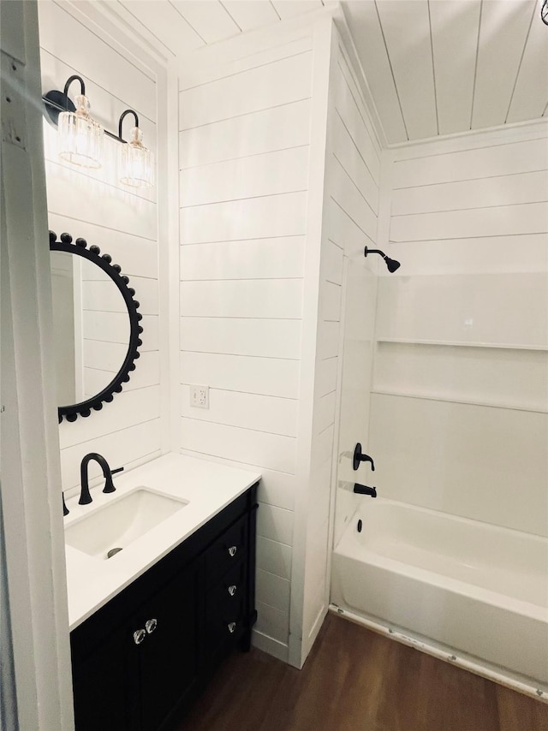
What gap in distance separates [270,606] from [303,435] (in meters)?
0.85

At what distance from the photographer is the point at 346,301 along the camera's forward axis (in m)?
1.77

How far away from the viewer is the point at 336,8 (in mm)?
1288

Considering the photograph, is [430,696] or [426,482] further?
[426,482]

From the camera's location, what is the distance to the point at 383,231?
2354 mm

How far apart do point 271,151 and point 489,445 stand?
1973 millimetres

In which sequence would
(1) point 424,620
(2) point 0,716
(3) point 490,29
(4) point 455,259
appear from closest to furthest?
(2) point 0,716
(3) point 490,29
(1) point 424,620
(4) point 455,259

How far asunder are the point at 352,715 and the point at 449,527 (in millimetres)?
1197

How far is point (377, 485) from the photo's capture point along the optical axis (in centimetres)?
248

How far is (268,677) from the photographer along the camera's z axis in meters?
1.59

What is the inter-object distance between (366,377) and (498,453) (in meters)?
0.88

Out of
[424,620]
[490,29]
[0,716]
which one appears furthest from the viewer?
[424,620]

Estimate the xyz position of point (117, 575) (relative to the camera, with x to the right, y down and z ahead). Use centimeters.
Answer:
(-43, 58, 101)

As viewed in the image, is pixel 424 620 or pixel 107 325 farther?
pixel 424 620

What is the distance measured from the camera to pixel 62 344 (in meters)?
1.33

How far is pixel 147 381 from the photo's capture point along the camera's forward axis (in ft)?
5.56

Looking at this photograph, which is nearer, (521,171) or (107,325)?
(107,325)

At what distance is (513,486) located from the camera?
7.03 feet

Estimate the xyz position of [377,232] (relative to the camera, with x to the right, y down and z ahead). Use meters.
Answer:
(0.66, -0.85, 2.35)

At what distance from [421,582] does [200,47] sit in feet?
8.40

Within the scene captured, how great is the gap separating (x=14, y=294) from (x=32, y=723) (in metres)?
0.64

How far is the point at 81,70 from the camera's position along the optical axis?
1.31m

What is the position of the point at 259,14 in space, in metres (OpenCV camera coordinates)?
(-0.05, -1.28, 1.34)
